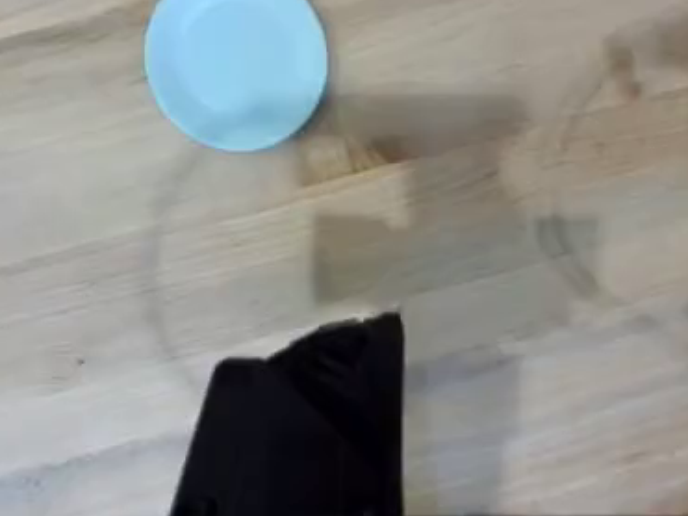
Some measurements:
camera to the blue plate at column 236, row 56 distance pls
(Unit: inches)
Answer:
17.5 inches
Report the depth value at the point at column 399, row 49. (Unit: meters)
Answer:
0.446 meters
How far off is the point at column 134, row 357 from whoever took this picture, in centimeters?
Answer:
47.4 centimeters
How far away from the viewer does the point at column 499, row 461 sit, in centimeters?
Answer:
47.7 centimeters
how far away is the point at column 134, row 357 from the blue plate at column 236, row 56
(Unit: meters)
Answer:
0.212 meters
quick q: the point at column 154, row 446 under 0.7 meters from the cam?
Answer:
yes
